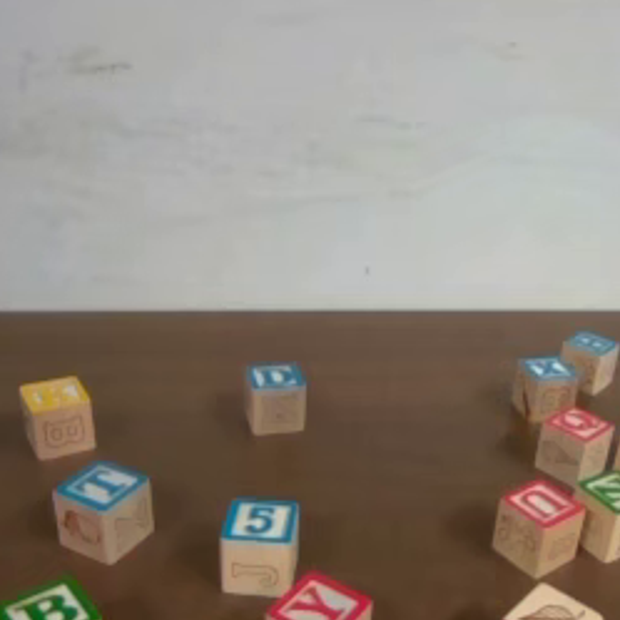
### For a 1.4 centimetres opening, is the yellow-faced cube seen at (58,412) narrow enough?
no

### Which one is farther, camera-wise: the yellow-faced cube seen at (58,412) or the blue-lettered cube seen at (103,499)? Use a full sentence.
As for the yellow-faced cube seen at (58,412) and the blue-lettered cube seen at (103,499), the farther away is the yellow-faced cube.

